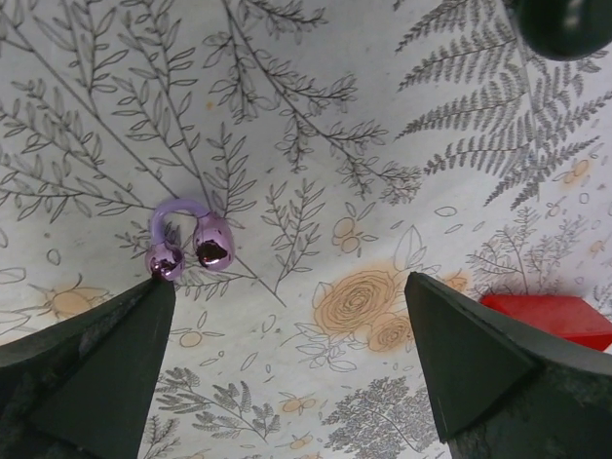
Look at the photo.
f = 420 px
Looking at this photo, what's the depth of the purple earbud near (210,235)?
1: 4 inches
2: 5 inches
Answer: 2
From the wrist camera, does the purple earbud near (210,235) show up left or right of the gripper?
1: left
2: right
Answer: 1
